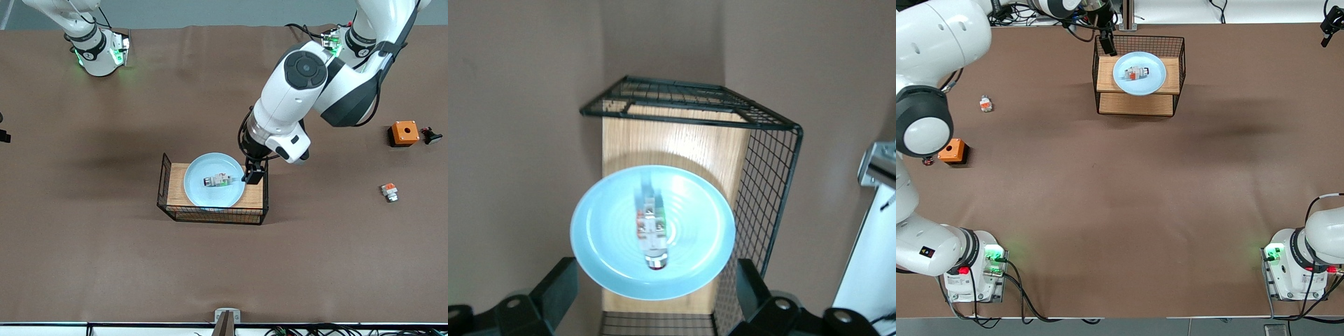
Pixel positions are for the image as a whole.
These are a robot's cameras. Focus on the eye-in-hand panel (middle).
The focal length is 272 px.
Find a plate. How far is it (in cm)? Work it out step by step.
Pixel: (612, 242)
Endpoints: (570, 232), (734, 232)
Size in the image = 734 - 570 = 164 px
Physical size: about 18.3 cm
Distance = focal length * physical size / size in the image = 272 * 18.3 / 164 = 30.4 cm
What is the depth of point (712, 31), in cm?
38.6
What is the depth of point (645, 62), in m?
0.40
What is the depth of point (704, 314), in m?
0.39
